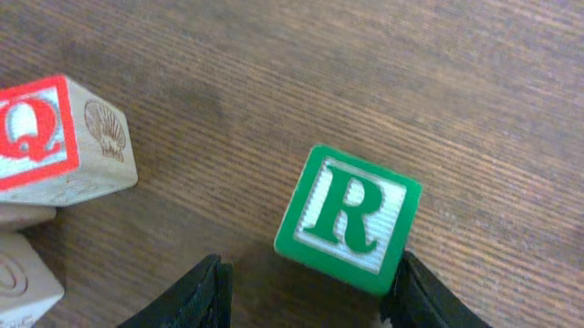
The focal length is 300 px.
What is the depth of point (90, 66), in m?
0.119
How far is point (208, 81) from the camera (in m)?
0.116
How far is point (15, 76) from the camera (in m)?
0.119
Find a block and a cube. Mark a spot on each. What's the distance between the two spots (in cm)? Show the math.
Block: pixel (348, 221), depth ≈ 7.9 cm
Cube: pixel (31, 290), depth ≈ 9.2 cm
Offset across the image ≈ 10.0 cm
Depth offset = 9.2 - 7.9 = 1.3 cm
Distance = √(offset across the image² + depth offset²) = √(10.0² + 1.3²) = 10.1 cm
